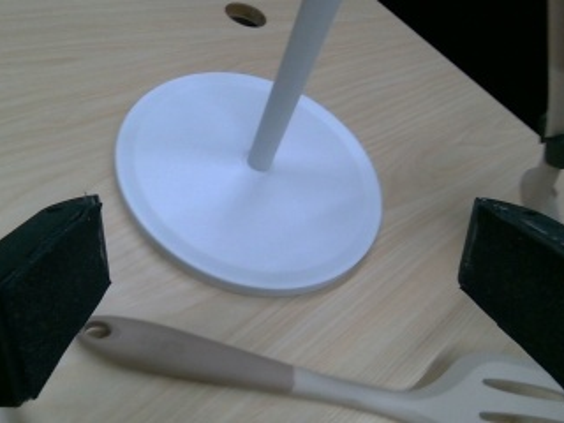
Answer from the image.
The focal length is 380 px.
Please verify whether the lens is less than 50 millimeters from the point at (18, 339). (Y/N)
=> N
Please verify whether the lens is less than 600 millimeters from the point at (378, 230). (Y/N)
=> Y
Please verify whether the lens is less than 100 millimeters from the point at (201, 219). (Y/N)
=> N
Please verify whether the lens is less than 400 millimeters from the point at (37, 402). (Y/N)
=> Y
Please verify whether the lens is less than 600 millimeters from the point at (321, 110). (Y/N)
=> Y
Please verify whether the lens is less than 970 millimeters from the point at (478, 150). (Y/N)
=> Y
Estimate the real-world distance between the point at (321, 110) and the point at (4, 200). Measure in millimeters.
=> 263 millimeters
